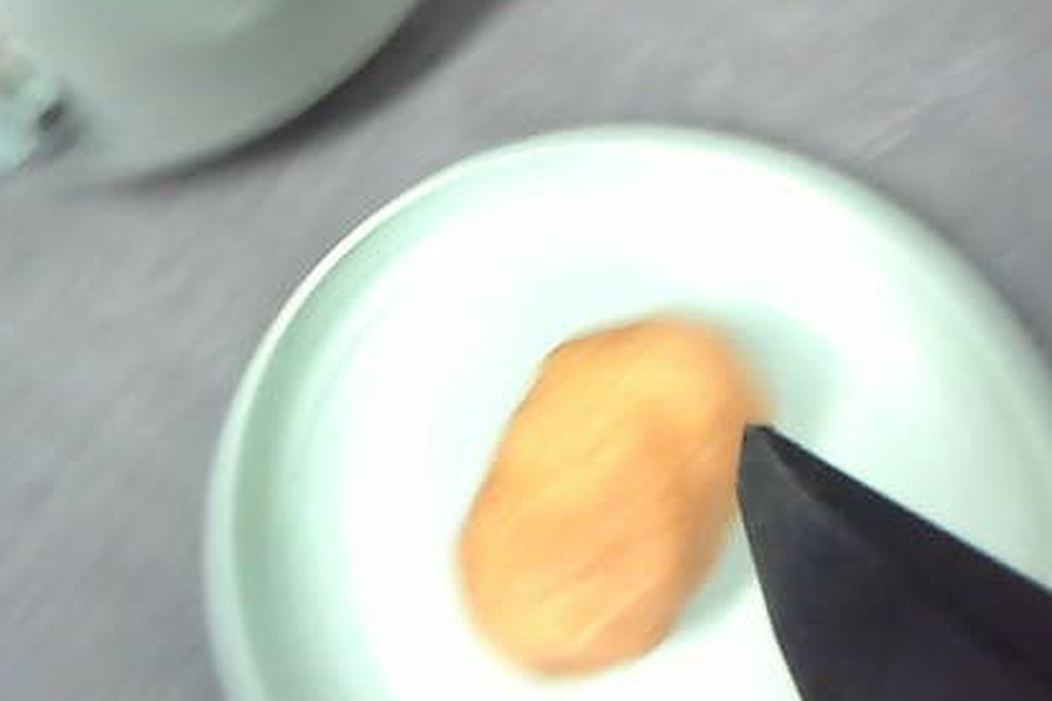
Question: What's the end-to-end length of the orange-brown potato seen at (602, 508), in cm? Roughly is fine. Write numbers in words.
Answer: eight centimetres

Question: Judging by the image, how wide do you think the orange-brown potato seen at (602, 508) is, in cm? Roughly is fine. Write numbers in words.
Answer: five centimetres

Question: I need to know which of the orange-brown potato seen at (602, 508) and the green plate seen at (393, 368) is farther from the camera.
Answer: the green plate

